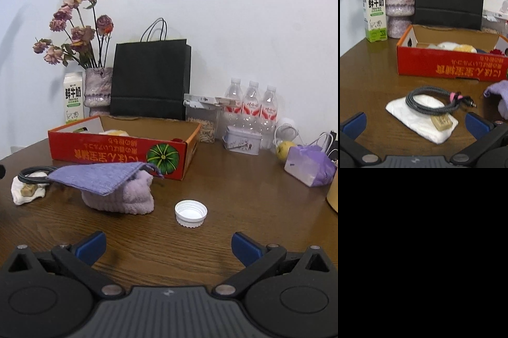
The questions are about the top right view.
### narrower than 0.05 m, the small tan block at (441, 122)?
yes

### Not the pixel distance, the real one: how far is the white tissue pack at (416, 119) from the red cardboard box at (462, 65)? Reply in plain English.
Straight-line distance, the white tissue pack at (416, 119) to the red cardboard box at (462, 65): 0.17 m.

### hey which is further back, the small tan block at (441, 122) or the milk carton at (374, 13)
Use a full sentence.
For the small tan block at (441, 122) versus the milk carton at (374, 13), the deeper object is the milk carton.

